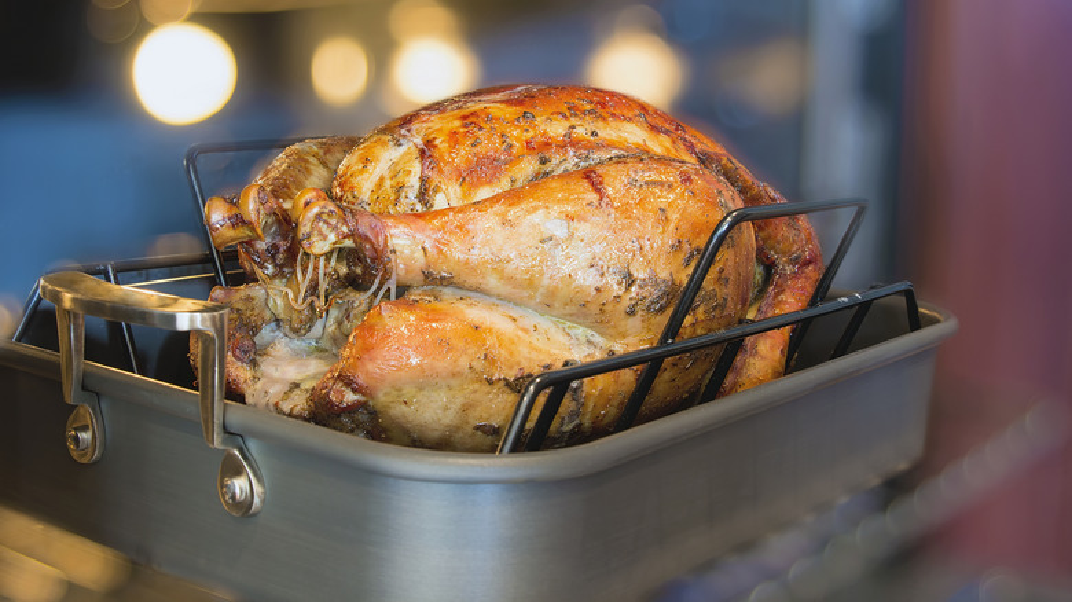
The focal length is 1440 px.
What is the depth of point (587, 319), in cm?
76.0
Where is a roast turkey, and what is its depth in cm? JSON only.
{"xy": [494, 267], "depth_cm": 74.0}
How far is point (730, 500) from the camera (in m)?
0.723
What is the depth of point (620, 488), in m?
0.653
